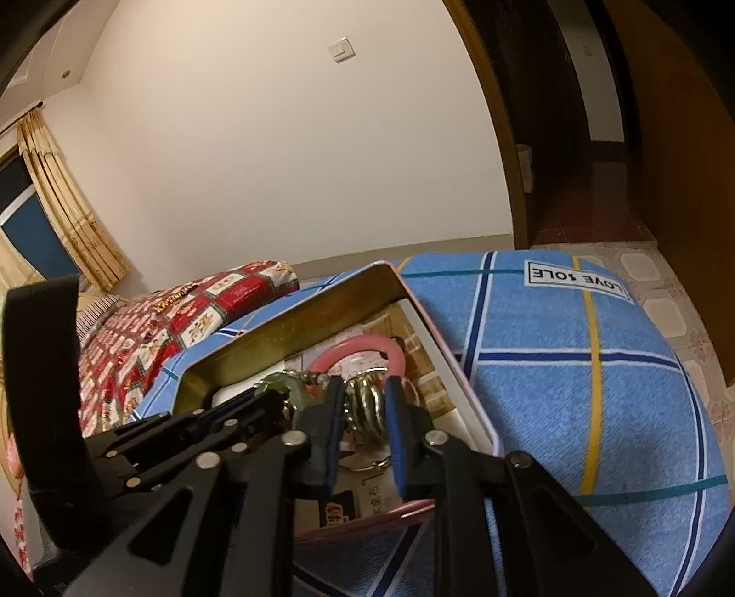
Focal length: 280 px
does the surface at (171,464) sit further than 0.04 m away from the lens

Yep.

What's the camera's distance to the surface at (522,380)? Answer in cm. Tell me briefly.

The surface at (522,380) has a depth from the camera of 13.6 cm.

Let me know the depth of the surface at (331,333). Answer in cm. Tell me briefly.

The surface at (331,333) lies at roughly 22.7 cm from the camera.

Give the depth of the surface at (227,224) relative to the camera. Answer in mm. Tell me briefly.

The camera is separated from the surface at (227,224) by 1584 mm.

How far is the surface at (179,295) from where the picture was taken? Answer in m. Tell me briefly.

From the lens, the surface at (179,295) is about 0.633 m away.

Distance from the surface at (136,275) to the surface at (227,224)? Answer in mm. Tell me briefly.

The straight-line distance between the surface at (227,224) and the surface at (136,275) is 1050 mm.

